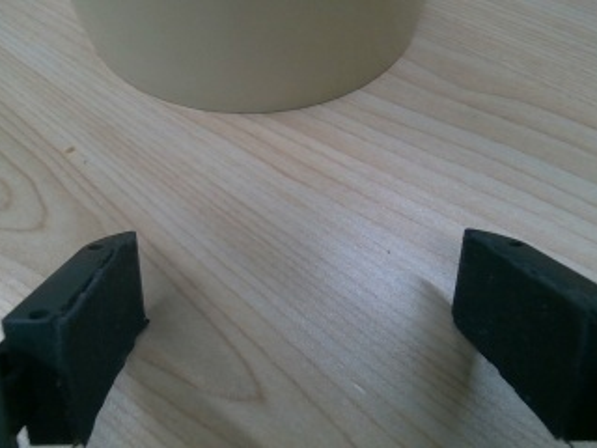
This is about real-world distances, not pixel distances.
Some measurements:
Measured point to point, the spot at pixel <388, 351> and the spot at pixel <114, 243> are 2.7 in apart.
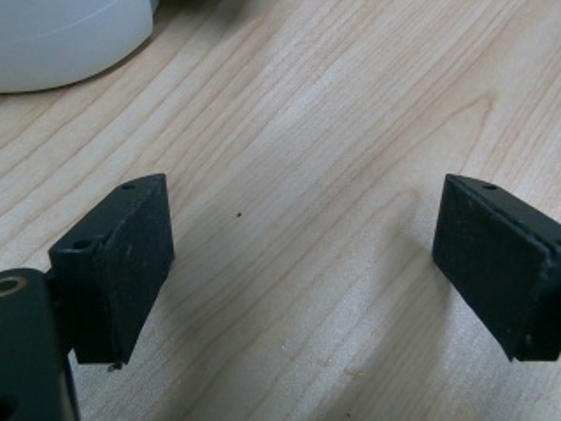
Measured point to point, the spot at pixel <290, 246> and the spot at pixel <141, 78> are 3.1 in apart.
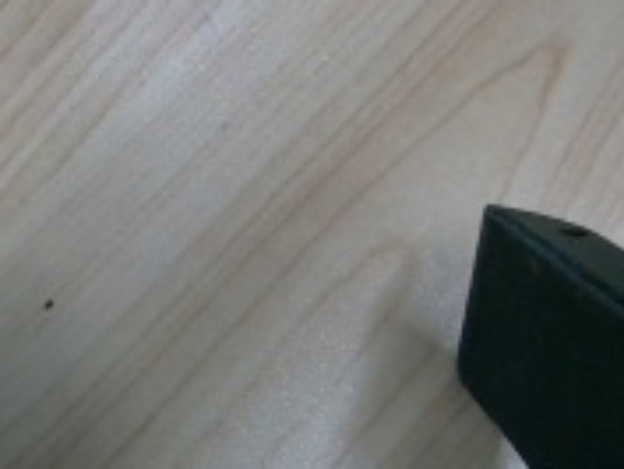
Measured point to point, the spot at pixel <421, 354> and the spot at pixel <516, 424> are 0.9 in apart.
